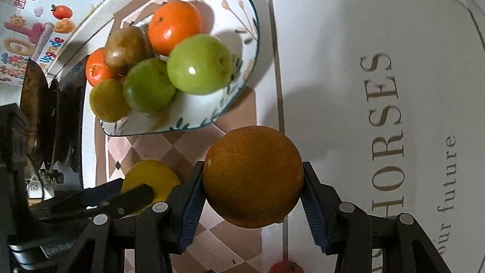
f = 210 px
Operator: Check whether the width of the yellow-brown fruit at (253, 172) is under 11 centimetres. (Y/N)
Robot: Y
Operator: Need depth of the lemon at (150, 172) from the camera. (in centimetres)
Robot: 18.1
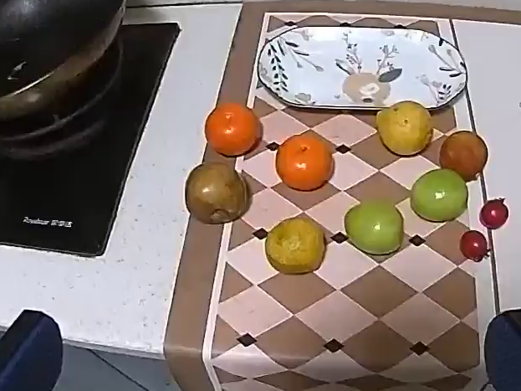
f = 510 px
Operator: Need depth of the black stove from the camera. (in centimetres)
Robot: 59.5
